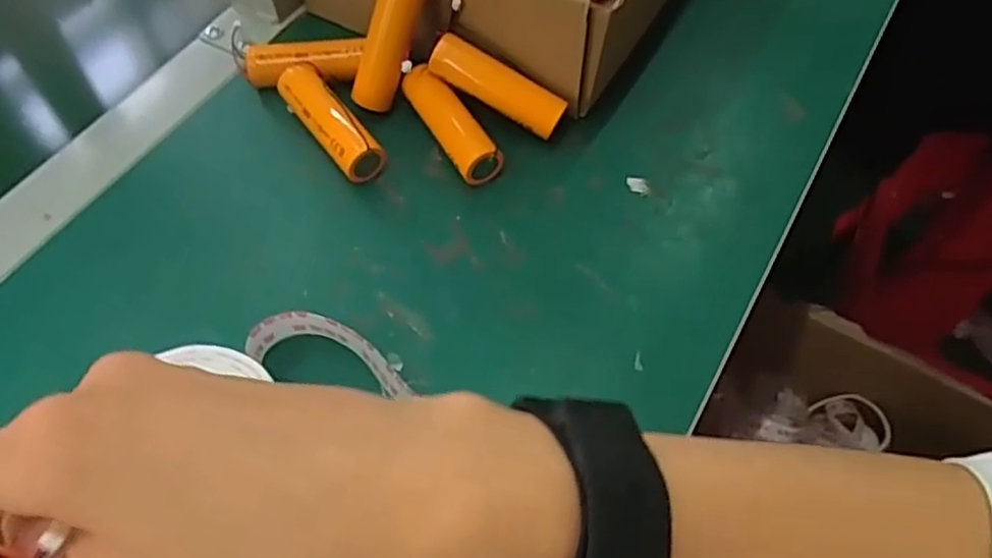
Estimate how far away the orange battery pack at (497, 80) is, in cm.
36.5
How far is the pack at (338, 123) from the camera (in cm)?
36.7
